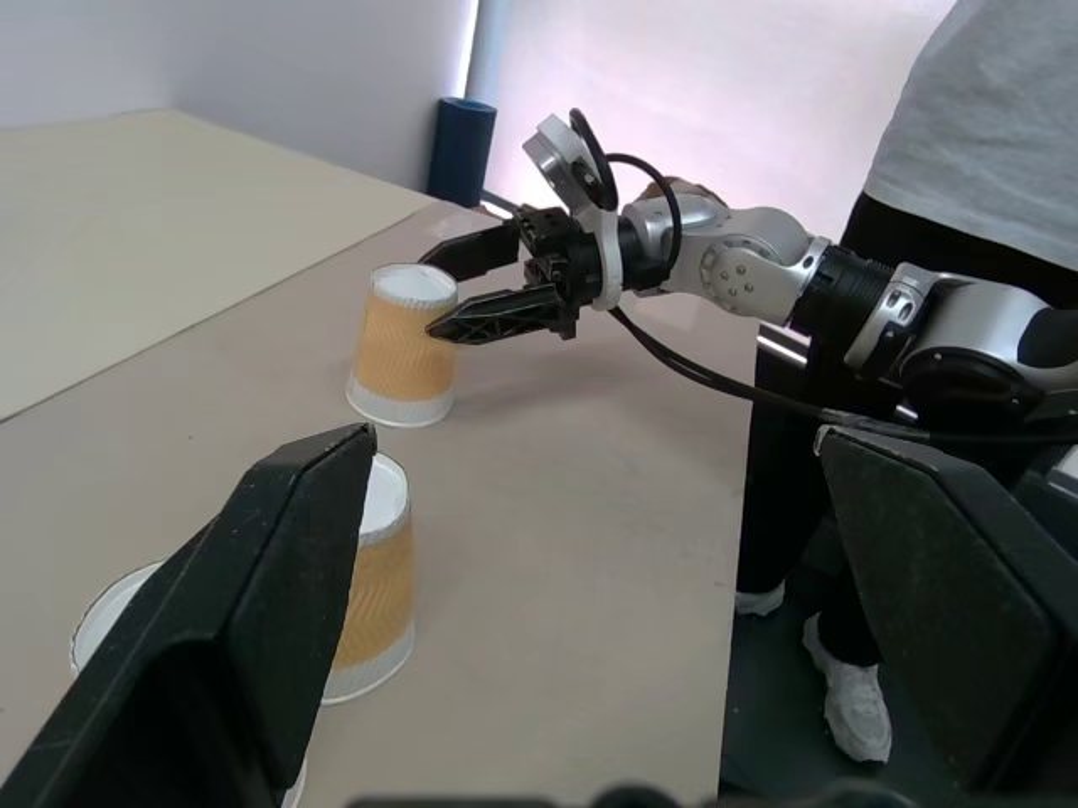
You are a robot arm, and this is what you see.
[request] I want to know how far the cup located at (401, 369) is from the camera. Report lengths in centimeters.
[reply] 41.2 centimeters
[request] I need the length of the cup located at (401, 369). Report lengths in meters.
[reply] 0.101 meters
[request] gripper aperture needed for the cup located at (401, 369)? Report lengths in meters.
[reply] 0.060 meters
